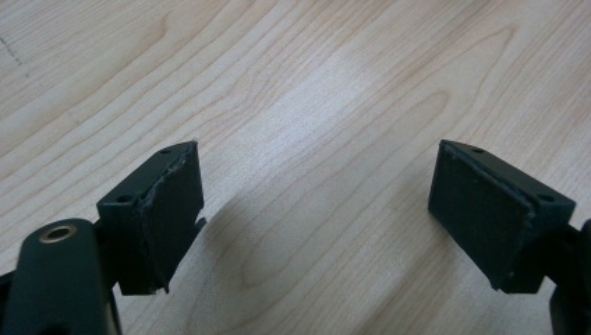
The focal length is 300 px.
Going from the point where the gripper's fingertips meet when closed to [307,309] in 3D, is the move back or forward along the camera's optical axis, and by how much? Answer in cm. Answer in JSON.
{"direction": "back", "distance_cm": 2.0}

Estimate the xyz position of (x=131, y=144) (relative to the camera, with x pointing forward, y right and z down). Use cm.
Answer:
(12.3, -6.7, -1.0)

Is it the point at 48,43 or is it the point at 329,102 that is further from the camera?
the point at 48,43

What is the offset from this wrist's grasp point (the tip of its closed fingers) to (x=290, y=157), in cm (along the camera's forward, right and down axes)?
(0.3, -1.2, -0.6)

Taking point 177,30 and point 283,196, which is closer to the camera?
point 283,196

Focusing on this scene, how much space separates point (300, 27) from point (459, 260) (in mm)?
119

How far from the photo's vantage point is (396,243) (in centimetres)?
9.7

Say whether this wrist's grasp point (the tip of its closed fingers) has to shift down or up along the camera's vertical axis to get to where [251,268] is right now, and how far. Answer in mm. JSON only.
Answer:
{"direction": "down", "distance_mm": 31}

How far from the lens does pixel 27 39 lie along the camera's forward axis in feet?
0.52

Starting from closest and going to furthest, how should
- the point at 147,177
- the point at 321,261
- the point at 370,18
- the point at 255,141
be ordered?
the point at 147,177
the point at 321,261
the point at 255,141
the point at 370,18

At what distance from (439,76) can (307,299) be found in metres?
0.10

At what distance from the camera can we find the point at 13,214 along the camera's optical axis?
0.373ft

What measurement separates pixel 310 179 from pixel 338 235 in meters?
0.02

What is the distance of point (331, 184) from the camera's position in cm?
10.8

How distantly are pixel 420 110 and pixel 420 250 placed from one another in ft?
0.18

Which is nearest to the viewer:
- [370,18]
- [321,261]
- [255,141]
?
[321,261]

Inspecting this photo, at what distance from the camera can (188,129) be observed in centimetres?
12.4

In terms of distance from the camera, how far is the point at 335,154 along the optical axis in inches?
4.45

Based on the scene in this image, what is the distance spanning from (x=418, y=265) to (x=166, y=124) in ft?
0.36

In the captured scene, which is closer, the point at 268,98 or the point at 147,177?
the point at 147,177

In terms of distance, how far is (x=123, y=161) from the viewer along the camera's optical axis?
0.12 m

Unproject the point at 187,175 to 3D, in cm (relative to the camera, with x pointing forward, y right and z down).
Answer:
(8.5, -3.0, 0.2)

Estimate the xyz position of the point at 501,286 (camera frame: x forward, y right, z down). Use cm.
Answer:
(6.8, 4.7, 2.7)

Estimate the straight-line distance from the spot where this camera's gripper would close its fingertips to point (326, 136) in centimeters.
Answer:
1.5

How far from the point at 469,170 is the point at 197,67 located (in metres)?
0.12

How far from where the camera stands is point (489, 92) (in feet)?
0.39

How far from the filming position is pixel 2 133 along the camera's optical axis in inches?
5.18
